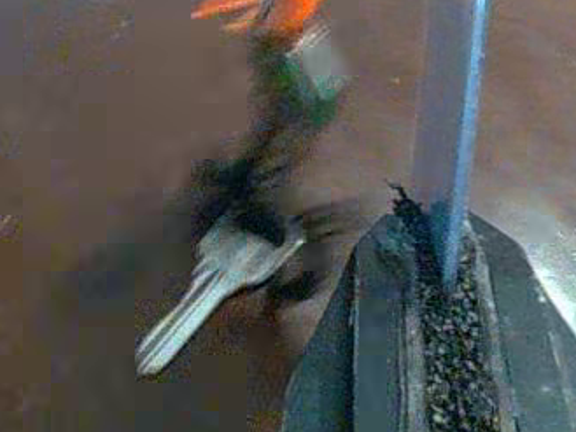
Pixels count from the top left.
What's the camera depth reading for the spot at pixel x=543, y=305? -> 8.0 centimetres.
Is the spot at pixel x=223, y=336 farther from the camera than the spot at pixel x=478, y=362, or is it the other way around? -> The spot at pixel x=223, y=336.
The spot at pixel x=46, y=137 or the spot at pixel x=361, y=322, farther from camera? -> The spot at pixel x=46, y=137.
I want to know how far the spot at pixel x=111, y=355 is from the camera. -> 12.9 centimetres.
